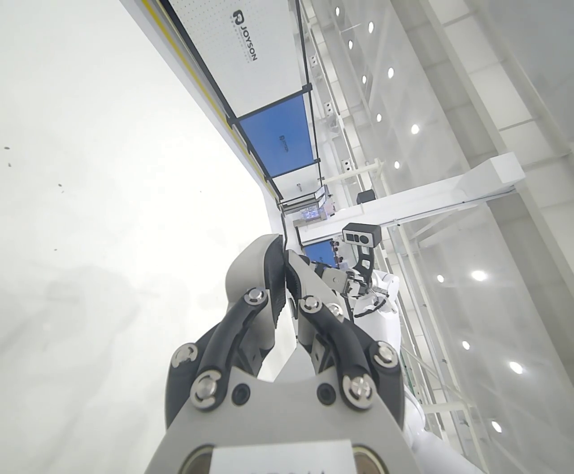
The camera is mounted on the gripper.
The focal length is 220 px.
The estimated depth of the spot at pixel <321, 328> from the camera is 0.08 metres.
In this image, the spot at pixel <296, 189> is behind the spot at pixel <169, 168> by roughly 3.58 metres.
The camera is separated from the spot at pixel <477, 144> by 3.47 metres.
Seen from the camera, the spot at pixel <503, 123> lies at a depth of 2.97 metres.
